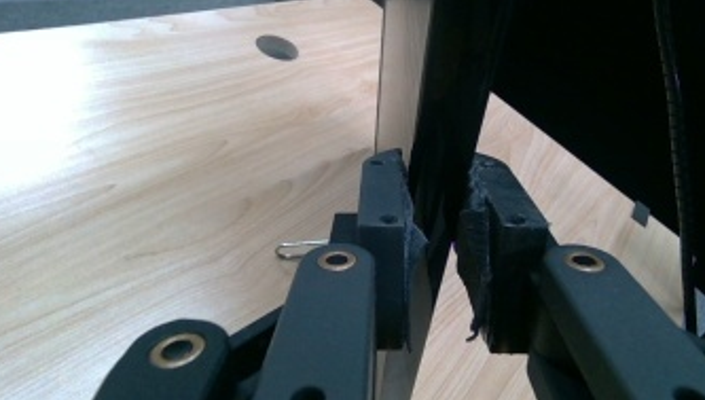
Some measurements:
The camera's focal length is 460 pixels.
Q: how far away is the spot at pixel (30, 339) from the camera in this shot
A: 25.8 cm
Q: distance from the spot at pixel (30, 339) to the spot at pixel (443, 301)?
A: 26.5 cm
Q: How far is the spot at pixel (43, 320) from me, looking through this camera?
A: 26.6 cm
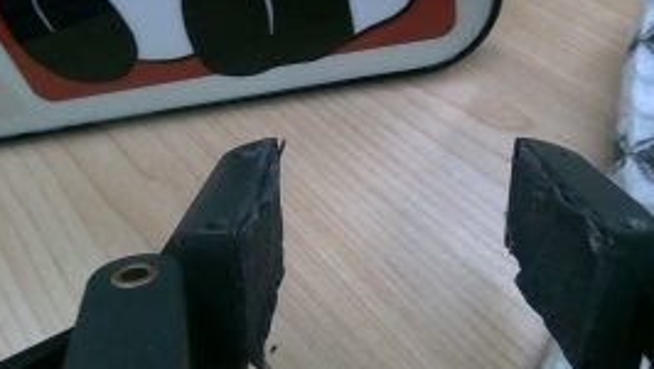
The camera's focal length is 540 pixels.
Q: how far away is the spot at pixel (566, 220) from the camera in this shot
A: 7.7 cm
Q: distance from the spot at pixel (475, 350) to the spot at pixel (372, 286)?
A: 3.3 cm
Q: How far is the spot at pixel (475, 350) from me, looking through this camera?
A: 14.5 cm
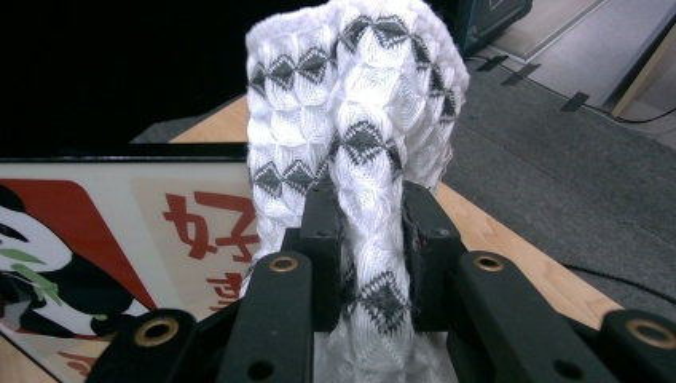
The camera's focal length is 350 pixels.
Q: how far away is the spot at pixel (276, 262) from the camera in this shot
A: 7.0 cm
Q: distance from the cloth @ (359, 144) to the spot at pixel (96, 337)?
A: 26.2 cm
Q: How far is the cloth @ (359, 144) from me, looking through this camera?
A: 7.8 cm
